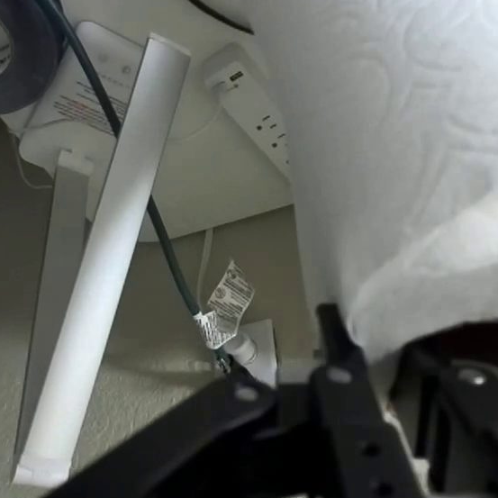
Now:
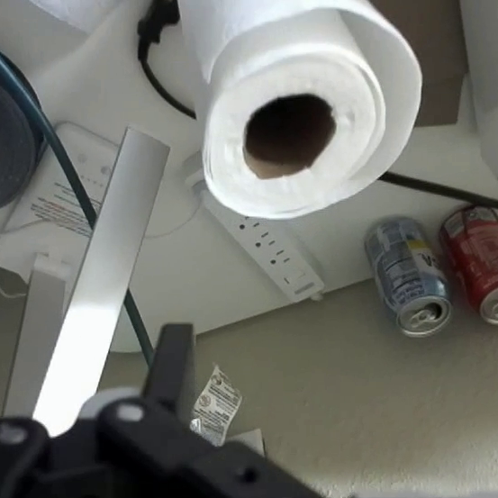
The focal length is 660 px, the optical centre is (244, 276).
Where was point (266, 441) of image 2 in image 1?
[276, 331]
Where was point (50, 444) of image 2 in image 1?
on the gripper
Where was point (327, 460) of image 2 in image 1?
hidden
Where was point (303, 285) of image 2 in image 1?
hidden
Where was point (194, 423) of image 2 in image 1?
[212, 316]
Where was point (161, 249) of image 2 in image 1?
[180, 147]
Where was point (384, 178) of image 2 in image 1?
hidden
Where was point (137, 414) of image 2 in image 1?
on the gripper
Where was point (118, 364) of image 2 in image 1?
[138, 253]
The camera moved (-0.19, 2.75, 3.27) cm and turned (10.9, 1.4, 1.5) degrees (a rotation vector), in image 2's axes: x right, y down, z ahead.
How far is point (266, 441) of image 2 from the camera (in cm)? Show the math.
Same point in image 1: (276, 331)
Lens distortion: small
Corrected for the turn = (276, 331) rotated by (-10.9, -1.4, -1.5) degrees = (264, 460)
Disparity in y = 460 - 441 = 19 px
Pixels from centre = 460 - 276 = 184 px
Depth = (focal length × move down - pixels from centre × move ahead) / disparity = (660 × 2.75 - 184 × 3.27) / 19 = (1815 - 601.68) / 19 = 1213.32 / 19 = 63.9 cm
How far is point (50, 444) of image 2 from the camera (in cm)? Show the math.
Same point in image 1: it moves with the camera, so can't triangulate
Estimated depth ≈ 11.1 cm
